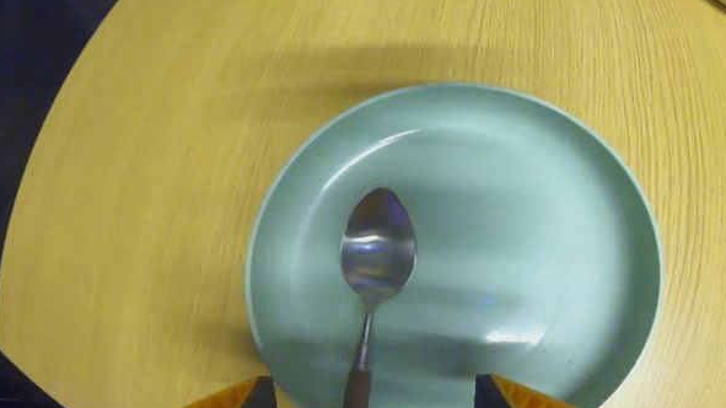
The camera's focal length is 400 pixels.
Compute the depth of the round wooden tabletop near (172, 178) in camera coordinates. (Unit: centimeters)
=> 26.5 cm
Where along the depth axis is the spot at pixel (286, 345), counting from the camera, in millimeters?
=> 195 mm
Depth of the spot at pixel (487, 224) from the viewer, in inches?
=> 7.9 in
